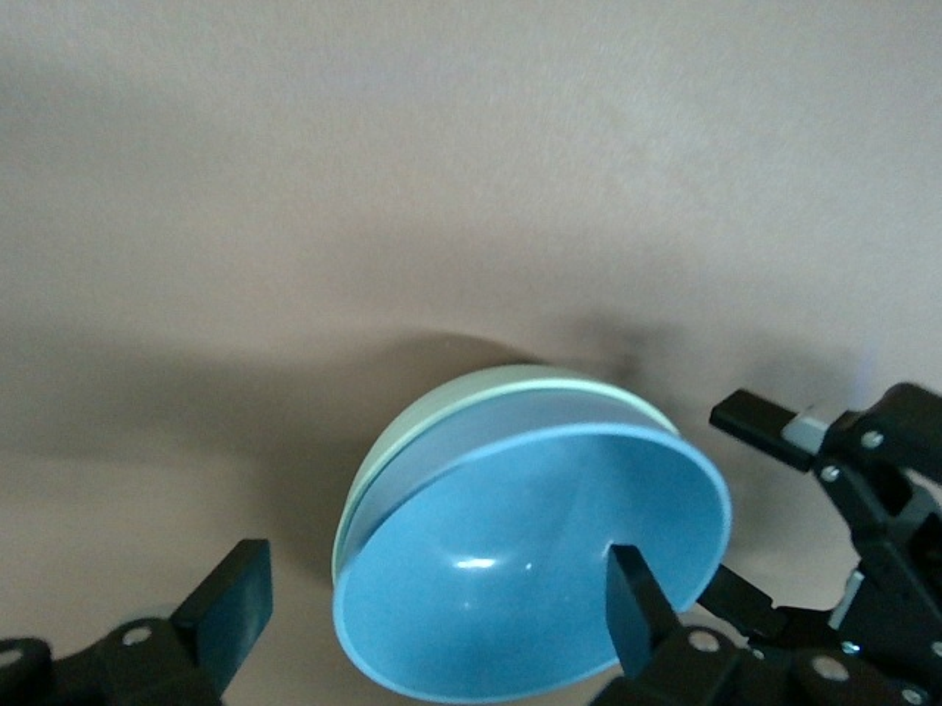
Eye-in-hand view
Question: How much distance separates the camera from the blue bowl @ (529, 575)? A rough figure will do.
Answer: 25 cm.

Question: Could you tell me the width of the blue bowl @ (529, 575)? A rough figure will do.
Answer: 12 cm.

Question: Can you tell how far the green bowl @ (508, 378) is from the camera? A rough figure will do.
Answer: 19 cm.

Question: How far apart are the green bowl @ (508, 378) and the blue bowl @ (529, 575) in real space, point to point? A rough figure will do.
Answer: 11 cm.

